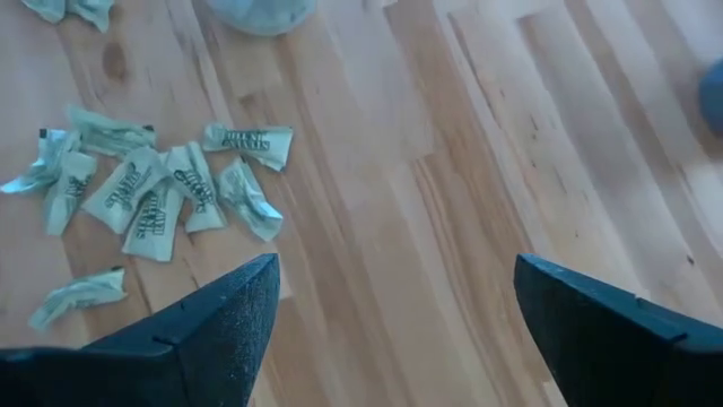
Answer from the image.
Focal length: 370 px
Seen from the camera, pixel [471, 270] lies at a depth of 9.8 inches.
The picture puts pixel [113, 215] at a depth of 9.5 inches.
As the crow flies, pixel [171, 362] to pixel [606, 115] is 12.2 inches.
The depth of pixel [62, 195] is 9.4 inches.
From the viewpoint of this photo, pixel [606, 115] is 10.6 inches away.
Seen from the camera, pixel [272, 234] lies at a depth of 9.6 inches.
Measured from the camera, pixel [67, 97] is 10.2 inches away.
